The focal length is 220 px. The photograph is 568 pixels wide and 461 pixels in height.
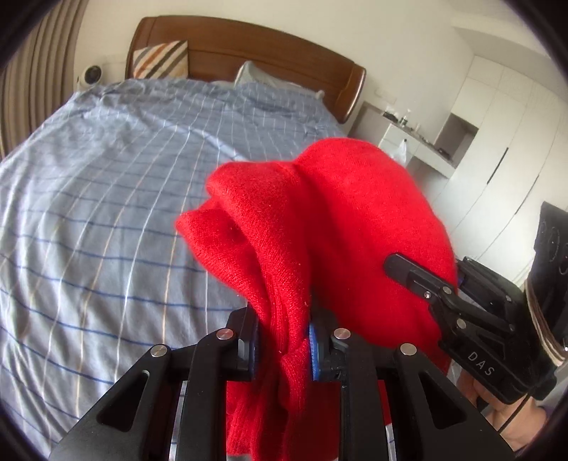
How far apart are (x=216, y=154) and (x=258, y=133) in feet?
1.04

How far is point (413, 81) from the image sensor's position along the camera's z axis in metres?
1.45

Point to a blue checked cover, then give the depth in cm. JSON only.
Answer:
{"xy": [107, 199], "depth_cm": 27.5}

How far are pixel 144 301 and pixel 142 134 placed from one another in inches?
19.88

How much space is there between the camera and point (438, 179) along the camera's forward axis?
198.9 centimetres

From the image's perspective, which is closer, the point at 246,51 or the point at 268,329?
the point at 268,329

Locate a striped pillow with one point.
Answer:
(160, 60)

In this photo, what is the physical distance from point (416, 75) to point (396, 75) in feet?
0.89

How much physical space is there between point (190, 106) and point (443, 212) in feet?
8.18

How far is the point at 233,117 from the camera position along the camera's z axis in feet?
2.63

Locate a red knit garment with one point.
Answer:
(320,227)

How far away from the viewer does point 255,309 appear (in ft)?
0.32

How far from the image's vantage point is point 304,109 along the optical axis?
1.15 m

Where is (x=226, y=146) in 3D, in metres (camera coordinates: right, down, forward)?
(-0.146, -0.236, 0.540)

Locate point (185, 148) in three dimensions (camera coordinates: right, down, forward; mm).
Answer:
(-242, -221, 488)

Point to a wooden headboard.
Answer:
(249, 46)

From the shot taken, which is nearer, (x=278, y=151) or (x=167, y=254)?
(x=167, y=254)

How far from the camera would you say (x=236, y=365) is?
66 mm

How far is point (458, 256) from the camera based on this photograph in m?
1.71

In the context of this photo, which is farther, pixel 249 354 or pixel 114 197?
pixel 114 197

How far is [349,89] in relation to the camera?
4.652 ft
